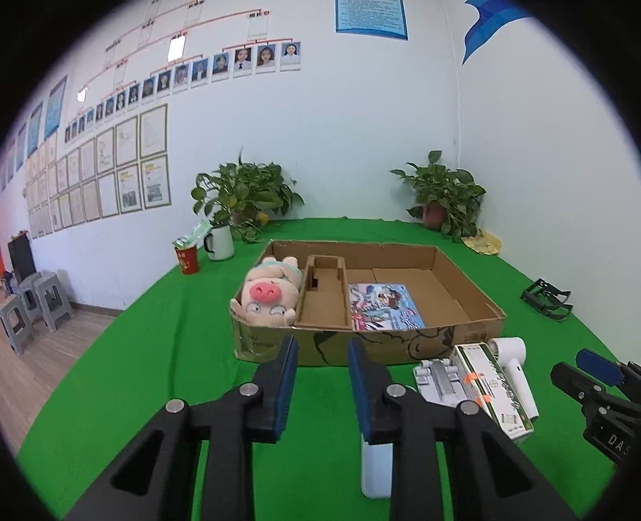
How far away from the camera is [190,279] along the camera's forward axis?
1.791 ft

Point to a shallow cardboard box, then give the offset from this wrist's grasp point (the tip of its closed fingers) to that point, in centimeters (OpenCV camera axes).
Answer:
(401, 345), offset (10.0, 5.4, 15.7)

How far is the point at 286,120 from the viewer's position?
94.0 centimetres

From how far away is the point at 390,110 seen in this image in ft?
2.973

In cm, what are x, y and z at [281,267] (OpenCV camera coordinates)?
(-6.0, -0.9, 36.1)

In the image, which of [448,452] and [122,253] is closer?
[448,452]

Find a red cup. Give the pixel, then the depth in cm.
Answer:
[187,259], 55.7 cm

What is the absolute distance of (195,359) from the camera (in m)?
0.303

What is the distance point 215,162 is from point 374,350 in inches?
43.98

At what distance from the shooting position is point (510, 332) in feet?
1.147

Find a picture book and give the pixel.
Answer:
[385, 307]

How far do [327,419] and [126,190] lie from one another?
5.074 feet

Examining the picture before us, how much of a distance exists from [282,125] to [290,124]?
0.035m

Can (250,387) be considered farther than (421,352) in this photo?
No

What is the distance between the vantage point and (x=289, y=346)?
0.106 m

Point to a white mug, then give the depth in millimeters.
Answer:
(219,241), 634 millimeters

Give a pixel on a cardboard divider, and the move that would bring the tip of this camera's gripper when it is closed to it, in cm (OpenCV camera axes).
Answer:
[325, 297], offset (0.6, 0.1, 25.4)

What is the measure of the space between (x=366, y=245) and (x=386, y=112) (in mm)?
783

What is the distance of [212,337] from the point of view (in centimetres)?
35.3

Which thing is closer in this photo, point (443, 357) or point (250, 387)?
point (250, 387)

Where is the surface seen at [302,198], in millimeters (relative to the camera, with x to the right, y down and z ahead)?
(-89, -349, 1099)

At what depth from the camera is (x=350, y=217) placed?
1140 mm

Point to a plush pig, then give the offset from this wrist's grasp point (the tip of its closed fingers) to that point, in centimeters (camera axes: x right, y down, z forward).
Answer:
[267,297], offset (-6.7, -0.6, 16.6)
